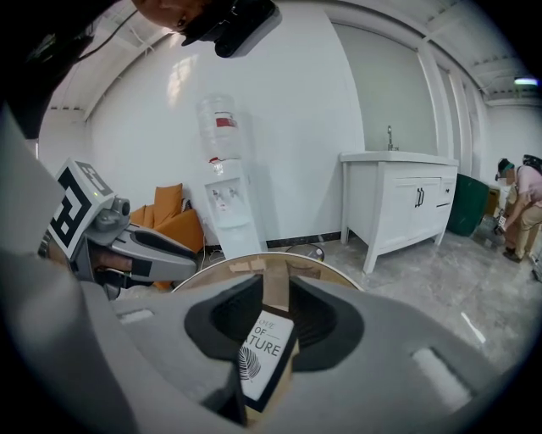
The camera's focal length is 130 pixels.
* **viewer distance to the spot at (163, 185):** 1108 millimetres
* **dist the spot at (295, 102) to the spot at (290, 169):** 556 millimetres
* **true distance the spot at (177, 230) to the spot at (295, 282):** 1188 millimetres
